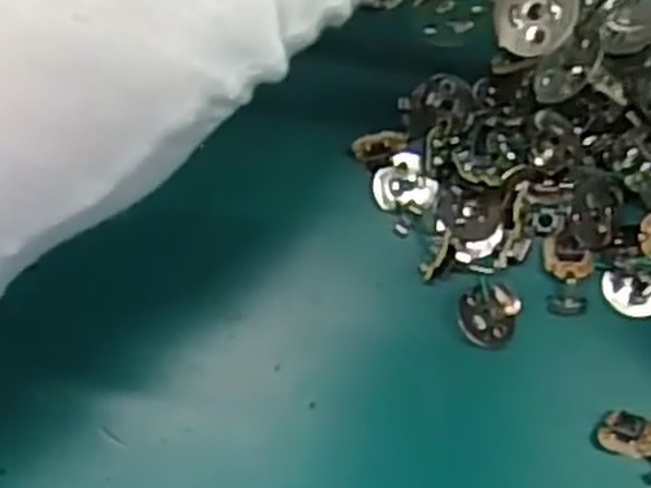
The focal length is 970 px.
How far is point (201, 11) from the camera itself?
140 millimetres

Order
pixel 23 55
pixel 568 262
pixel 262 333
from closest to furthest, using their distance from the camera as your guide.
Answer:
pixel 23 55, pixel 568 262, pixel 262 333

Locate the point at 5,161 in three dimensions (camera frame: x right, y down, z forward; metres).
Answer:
(-0.045, -0.012, 0.136)

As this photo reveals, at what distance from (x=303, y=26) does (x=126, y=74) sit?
3.0cm

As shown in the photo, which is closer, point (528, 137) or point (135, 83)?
point (135, 83)

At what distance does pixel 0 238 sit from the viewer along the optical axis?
0.474 feet

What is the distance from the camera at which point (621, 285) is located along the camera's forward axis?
23.0 cm

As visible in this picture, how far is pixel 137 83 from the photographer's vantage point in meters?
0.137

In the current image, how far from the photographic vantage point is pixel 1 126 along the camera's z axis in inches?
5.26

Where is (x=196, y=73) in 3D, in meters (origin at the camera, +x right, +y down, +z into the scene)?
(-0.019, -0.025, 0.141)

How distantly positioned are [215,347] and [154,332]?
2.1 centimetres

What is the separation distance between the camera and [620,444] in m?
0.217

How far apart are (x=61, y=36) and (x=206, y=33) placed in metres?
0.021

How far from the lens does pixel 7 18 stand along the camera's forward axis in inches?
5.13

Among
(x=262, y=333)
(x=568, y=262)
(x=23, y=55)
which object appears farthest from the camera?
(x=262, y=333)

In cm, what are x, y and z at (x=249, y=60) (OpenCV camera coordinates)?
(-1.2, -2.8, 14.5)

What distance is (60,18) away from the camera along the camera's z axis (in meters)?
0.131

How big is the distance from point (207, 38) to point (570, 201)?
11.5cm

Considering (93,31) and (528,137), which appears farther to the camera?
(528,137)

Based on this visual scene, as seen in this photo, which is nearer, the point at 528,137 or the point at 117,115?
the point at 117,115

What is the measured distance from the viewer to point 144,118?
0.459ft
